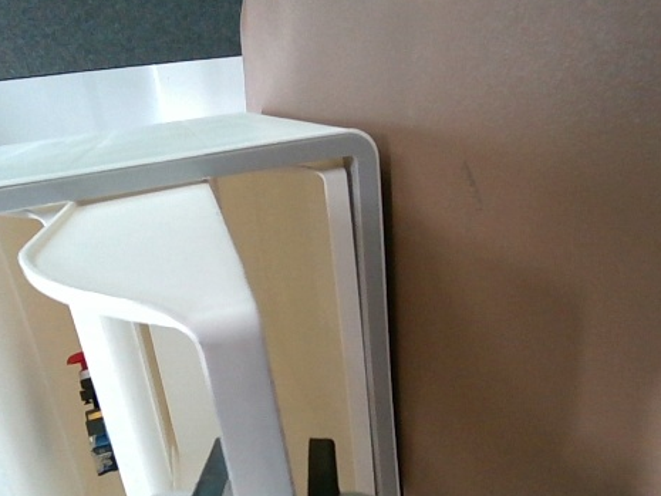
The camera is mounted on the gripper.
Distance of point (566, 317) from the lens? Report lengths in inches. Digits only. 6.4
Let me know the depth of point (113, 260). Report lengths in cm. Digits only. 15.3
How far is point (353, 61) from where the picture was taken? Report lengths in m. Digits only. 0.303
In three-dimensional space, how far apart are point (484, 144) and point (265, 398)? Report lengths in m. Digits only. 0.119
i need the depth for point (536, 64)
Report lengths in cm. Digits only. 15.9
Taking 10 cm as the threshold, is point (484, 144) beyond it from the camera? yes
